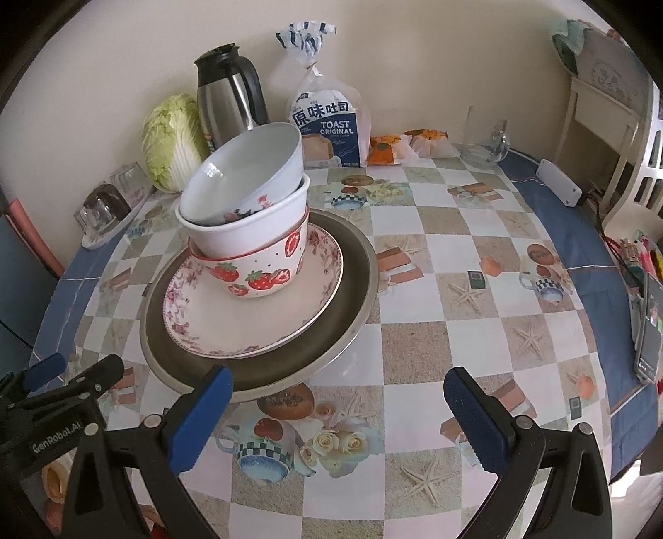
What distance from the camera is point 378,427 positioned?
19.3cm

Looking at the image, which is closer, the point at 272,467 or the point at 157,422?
the point at 157,422

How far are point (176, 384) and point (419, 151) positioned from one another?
0.511 meters

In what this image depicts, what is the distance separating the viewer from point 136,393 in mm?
220

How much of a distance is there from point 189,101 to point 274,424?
0.547m

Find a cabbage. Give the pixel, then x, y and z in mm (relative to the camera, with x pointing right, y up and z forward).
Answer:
[174, 141], at (-303, 283, 344)

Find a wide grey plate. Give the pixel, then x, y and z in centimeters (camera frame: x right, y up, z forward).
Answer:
[352, 270], at (1.4, 1.9, 21.9)

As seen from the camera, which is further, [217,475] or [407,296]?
[407,296]

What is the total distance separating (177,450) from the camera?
55mm

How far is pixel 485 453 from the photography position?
6.3cm

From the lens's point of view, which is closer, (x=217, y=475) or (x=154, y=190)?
(x=217, y=475)

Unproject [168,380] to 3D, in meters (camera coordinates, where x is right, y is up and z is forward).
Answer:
(-0.127, -0.067, 0.155)

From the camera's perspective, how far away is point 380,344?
23.7 cm

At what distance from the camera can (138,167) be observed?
0.460 m

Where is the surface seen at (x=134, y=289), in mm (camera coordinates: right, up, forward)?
(-324, 5, 315)

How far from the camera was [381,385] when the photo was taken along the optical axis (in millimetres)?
215

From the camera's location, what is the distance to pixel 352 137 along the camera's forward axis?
36.7cm

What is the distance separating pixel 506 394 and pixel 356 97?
1.524 ft

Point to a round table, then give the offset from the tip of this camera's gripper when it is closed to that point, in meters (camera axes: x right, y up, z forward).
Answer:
[477,232], offset (0.194, 0.119, 0.178)

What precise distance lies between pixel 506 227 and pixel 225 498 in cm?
47.8
